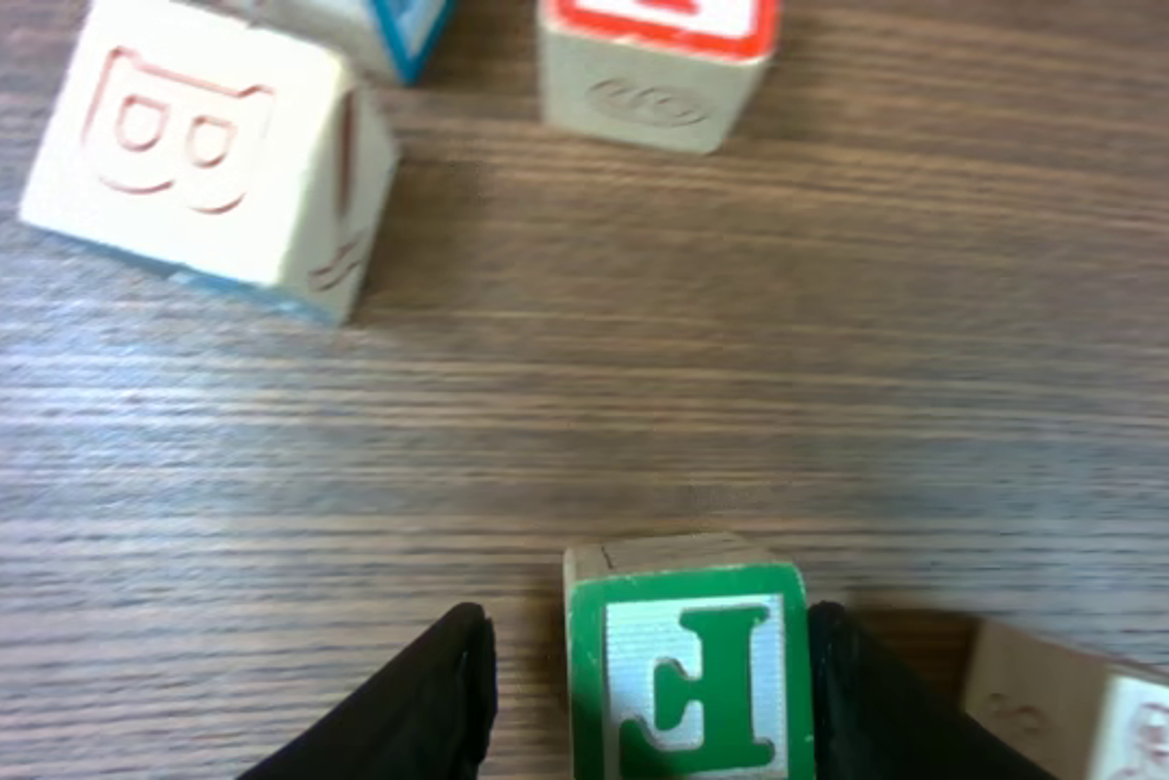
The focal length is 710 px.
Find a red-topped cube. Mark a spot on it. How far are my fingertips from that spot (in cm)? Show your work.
Where the fingertips would meet: pixel (648, 640), depth ≈ 9.5 cm
Red-topped cube: pixel (654, 63), depth ≈ 9.7 cm
Forward = object depth - fingertip depth = 9.7 - 9.5 = 0.2 cm
Right of the fingertips ≈ 0.1 cm
Down from the fingertips ≈ -7.9 cm
Distance = √(forward² + right² + down²) = √(0.2² + 0.1² + (-7.9)²) = 7.9 cm
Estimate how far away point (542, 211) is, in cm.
11.9
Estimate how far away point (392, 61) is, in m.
0.109
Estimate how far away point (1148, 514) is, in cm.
13.0
